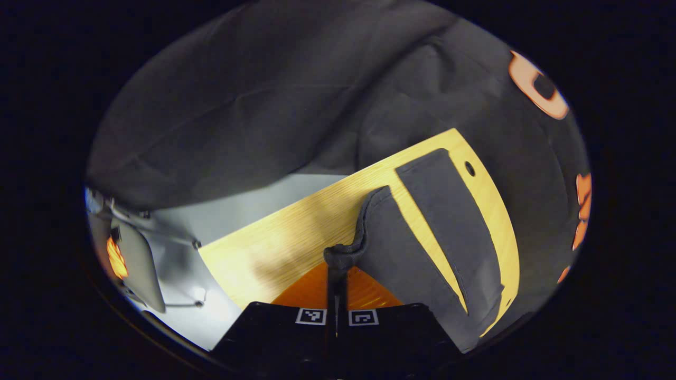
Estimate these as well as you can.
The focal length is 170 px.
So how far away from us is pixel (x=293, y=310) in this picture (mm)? 64 mm.
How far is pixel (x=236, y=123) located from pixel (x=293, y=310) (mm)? 579 mm.
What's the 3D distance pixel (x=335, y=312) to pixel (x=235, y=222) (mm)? 1038 mm.
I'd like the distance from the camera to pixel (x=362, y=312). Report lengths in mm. 64 mm.
